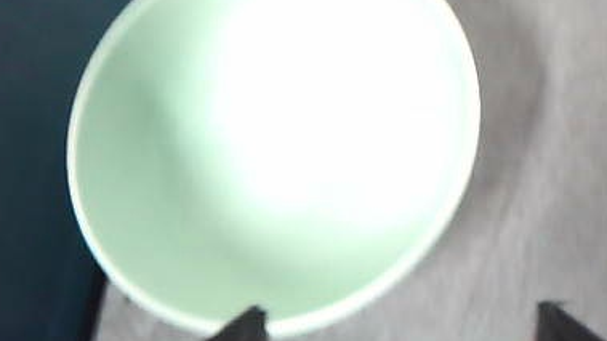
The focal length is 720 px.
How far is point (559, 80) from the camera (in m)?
0.275
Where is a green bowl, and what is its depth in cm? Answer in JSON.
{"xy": [276, 116], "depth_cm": 29.5}
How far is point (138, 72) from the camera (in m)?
0.265
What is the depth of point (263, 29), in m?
0.290
